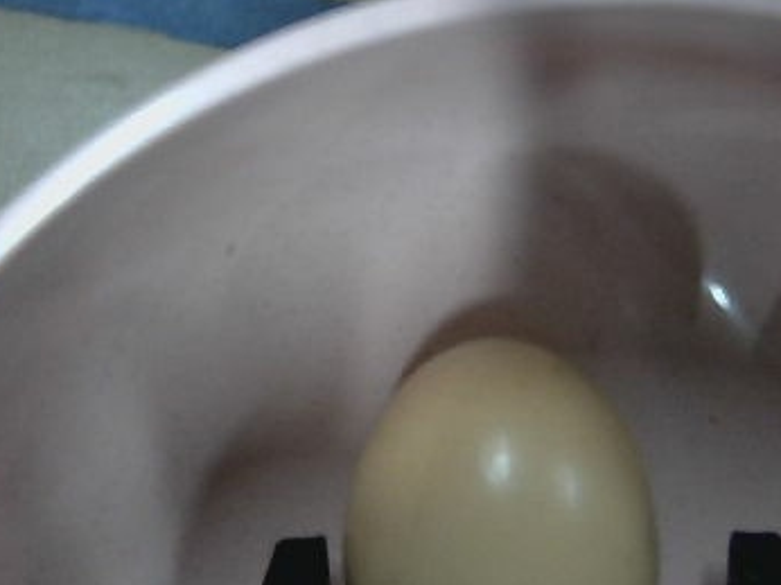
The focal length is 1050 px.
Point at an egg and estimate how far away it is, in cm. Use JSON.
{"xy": [499, 547], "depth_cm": 12.9}
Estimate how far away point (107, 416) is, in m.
0.133
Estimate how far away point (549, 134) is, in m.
0.135
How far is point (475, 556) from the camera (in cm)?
12.9
